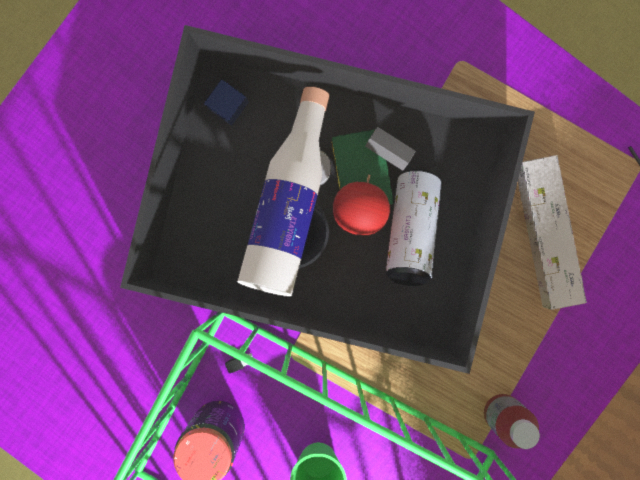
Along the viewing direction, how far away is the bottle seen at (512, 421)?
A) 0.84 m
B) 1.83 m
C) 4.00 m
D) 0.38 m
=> A
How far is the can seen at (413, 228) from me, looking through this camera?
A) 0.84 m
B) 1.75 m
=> A
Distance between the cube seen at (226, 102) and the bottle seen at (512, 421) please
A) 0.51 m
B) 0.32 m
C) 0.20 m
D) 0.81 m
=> A
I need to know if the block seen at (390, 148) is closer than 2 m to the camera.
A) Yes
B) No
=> A
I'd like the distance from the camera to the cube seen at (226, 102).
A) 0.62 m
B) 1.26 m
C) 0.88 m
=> C
